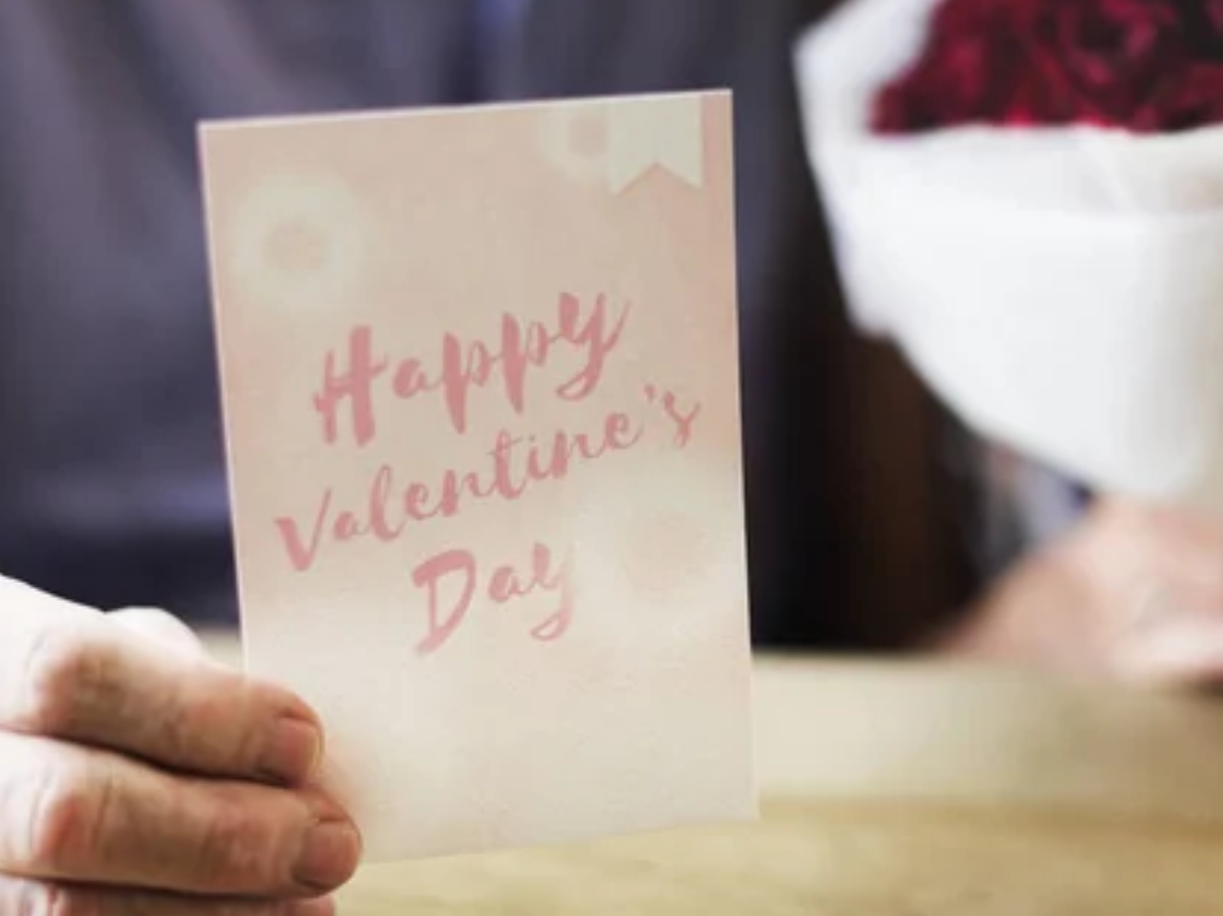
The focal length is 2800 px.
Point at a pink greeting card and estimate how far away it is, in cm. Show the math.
Pixel: (491, 462)
Edges: (438, 113), (550, 840)
Span in pixels = √((550 − 438)² + (840 − 113)²) = 736 px
True span ≈ 15.1 cm
Depth = focal length × true span ÷ span in pixels = 2800 × 15.1 ÷ 736 = 57.4 cm
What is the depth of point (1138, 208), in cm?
64.6
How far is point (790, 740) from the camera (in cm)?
76.9
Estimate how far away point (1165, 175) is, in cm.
63.5
